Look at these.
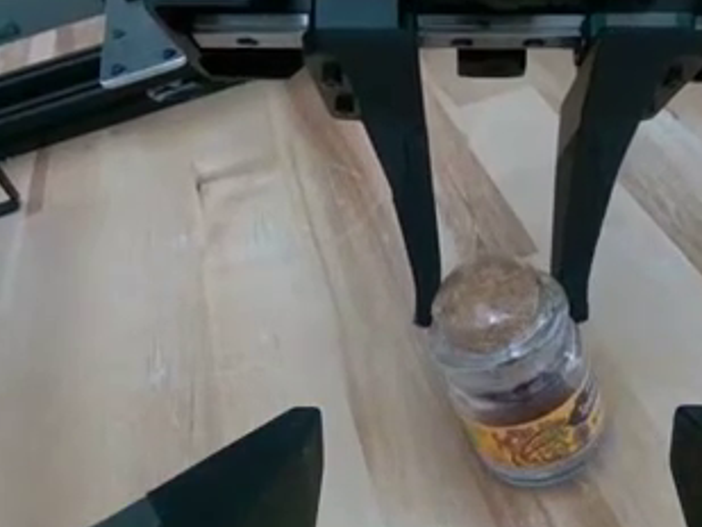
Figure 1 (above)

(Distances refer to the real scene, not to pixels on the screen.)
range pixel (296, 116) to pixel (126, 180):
0.095 m
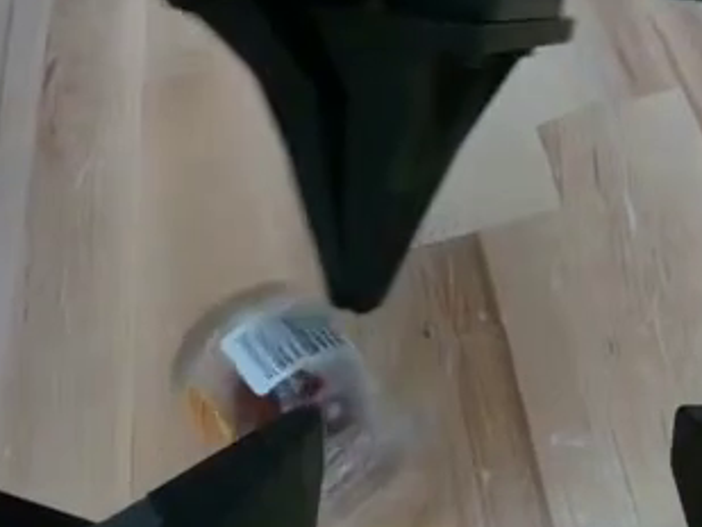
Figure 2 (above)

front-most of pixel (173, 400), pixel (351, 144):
pixel (351, 144)
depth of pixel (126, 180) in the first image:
0.406 m
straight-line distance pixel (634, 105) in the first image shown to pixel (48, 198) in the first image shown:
0.324 m
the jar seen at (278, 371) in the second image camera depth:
0.156 m
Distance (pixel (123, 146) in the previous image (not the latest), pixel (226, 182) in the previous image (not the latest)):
0.088 m
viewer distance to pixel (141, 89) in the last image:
0.289 m
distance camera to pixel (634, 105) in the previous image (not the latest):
0.183 m
